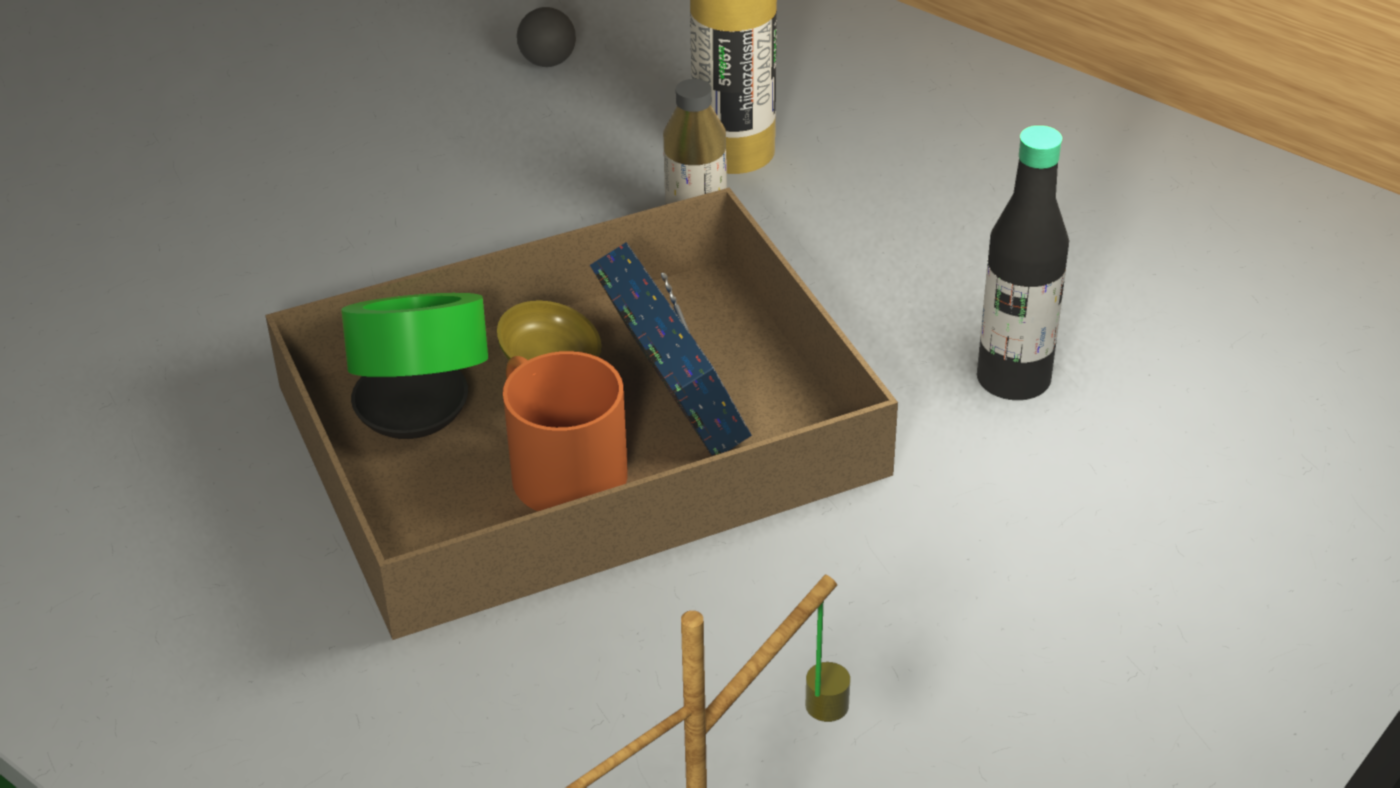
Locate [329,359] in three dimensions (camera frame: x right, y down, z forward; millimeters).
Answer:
(-299, -28, 1664)

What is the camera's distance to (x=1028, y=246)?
154.4 cm

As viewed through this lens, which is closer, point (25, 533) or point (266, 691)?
point (266, 691)

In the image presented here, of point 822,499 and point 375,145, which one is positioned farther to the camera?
point 375,145

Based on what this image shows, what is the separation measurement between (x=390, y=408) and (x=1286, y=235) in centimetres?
78.7

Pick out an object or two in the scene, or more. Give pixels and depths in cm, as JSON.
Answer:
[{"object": "box", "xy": [671, 350], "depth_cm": 155.3}]

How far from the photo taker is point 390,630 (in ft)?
4.77

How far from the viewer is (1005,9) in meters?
2.02

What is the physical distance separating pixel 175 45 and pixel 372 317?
0.65 metres

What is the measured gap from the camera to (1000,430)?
5.295 feet

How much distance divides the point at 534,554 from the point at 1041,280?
43.6cm

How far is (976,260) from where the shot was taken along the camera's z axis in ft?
5.83

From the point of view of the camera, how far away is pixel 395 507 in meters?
1.55

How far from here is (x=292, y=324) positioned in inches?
64.05

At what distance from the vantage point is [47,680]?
1.44 metres

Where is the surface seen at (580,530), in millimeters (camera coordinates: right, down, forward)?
(-85, 97, 1470)

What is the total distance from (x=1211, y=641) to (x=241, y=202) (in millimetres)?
939

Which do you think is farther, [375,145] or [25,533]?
[375,145]
